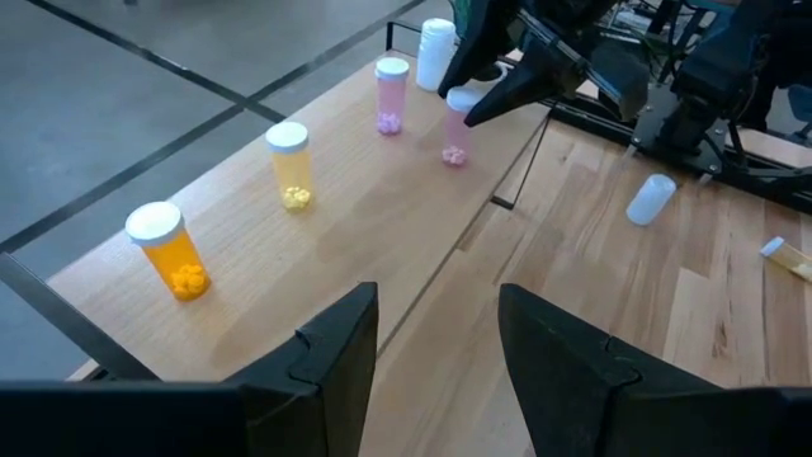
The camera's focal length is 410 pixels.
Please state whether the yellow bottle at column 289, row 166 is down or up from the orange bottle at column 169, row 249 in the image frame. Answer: up
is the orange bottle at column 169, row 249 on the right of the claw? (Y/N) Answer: N
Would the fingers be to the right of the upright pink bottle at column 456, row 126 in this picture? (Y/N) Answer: N
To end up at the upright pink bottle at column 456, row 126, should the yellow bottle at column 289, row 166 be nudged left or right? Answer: right
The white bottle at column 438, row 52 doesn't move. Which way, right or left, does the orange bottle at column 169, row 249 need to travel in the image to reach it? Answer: right
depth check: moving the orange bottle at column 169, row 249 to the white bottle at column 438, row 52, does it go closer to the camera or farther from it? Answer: farther
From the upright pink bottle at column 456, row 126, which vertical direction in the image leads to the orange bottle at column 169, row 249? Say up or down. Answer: down
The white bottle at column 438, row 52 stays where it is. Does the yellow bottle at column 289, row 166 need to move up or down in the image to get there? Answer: up
